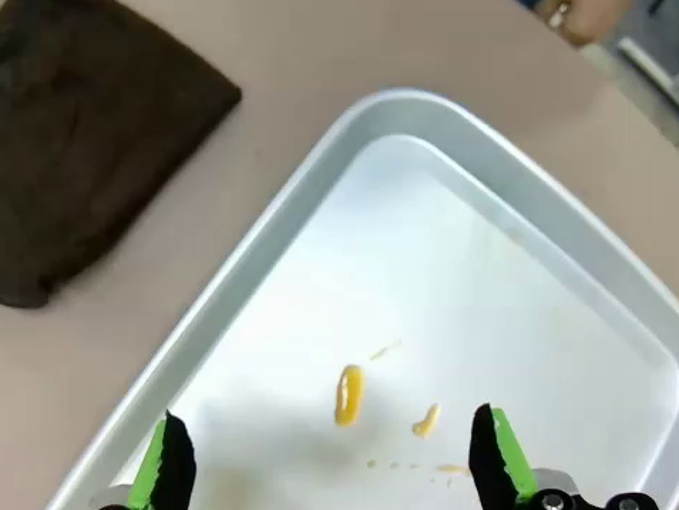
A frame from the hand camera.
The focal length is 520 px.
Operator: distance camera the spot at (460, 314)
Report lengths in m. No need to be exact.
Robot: 0.27 m
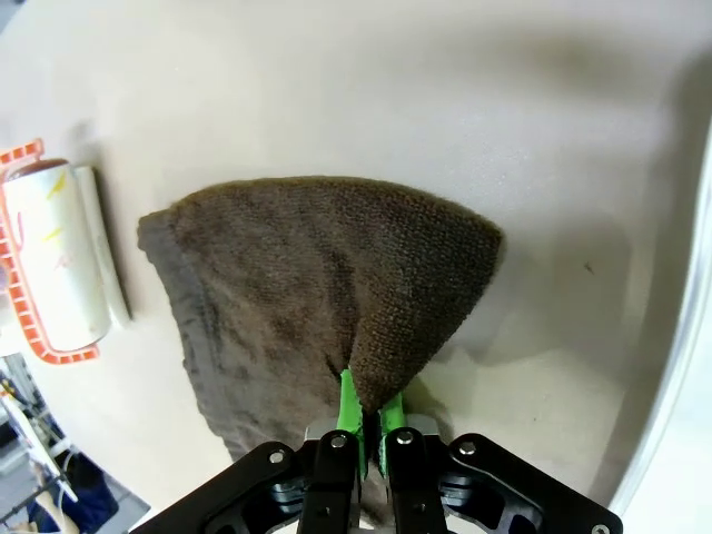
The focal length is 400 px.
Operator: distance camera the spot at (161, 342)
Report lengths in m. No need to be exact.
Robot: 0.23 m
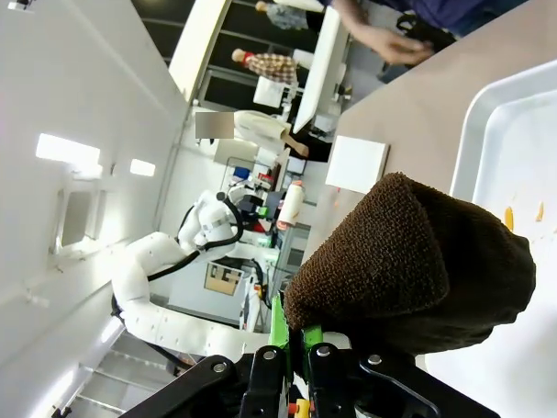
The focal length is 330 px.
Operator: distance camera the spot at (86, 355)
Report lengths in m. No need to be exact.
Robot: 3.07 m
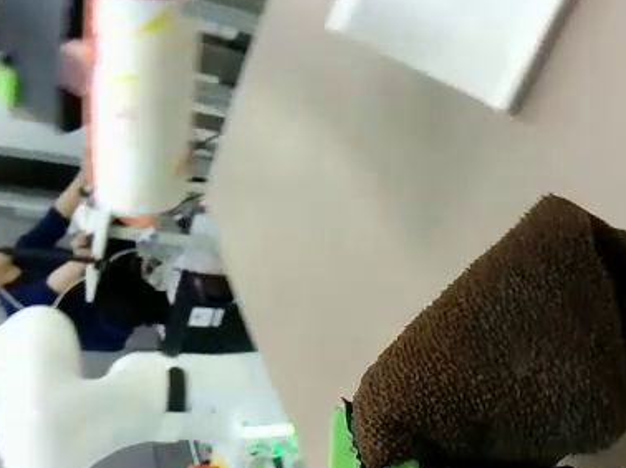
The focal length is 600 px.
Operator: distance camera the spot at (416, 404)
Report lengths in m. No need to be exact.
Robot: 0.12 m
